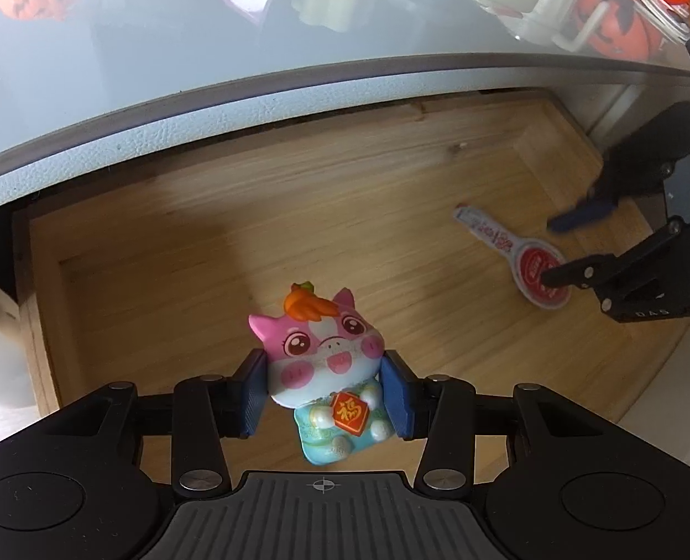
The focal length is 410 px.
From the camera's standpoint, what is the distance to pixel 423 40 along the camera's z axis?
0.120 metres

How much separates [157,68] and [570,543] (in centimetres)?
13.3

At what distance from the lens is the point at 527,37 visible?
0.471ft

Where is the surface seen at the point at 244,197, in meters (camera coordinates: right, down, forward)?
(-0.060, -0.050, 0.242)

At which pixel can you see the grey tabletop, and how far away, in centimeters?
[154, 61], 9.2 centimeters

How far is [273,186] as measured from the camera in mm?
246

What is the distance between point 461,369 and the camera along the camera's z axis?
0.838ft

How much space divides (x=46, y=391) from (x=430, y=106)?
272 mm

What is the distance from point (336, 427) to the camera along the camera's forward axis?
123 mm

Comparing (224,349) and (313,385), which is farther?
(224,349)

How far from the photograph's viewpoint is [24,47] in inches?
3.37

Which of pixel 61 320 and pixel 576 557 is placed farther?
pixel 61 320

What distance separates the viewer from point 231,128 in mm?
111

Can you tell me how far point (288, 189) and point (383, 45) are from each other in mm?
152

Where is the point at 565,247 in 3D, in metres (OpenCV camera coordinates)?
(0.186, -0.025, 0.313)

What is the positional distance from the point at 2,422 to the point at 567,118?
51.3 centimetres

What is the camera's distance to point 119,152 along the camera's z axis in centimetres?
9.5

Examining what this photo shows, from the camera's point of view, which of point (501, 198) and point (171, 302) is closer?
point (171, 302)
